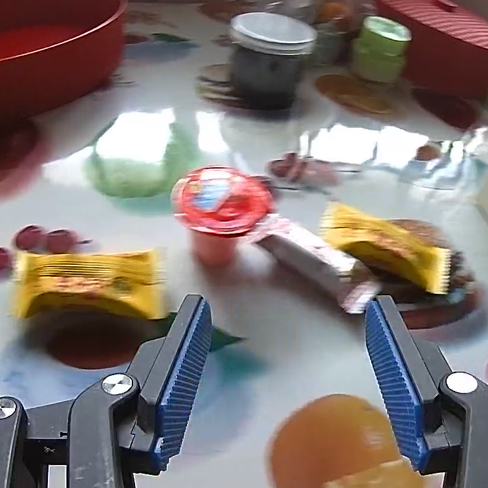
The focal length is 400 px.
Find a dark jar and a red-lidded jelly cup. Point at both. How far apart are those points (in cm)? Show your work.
Dark jar: at (271, 60), depth: about 31.6 cm
Red-lidded jelly cup: at (222, 210), depth: about 19.4 cm
Offset in the image plane: about 12.3 cm
Depth offset = 31.6 - 19.4 = 12.2 cm
Distance = sqrt(offset in the image plane^2 + depth offset^2) = sqrt(12.3^2 + 12.2^2) = 17.3 cm
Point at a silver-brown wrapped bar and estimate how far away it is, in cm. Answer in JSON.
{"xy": [321, 266], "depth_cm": 21.3}
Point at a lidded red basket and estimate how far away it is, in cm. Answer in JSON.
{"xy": [445, 33], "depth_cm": 39.3}
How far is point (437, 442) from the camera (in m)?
0.06
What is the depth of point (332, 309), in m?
0.21
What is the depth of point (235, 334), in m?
0.19
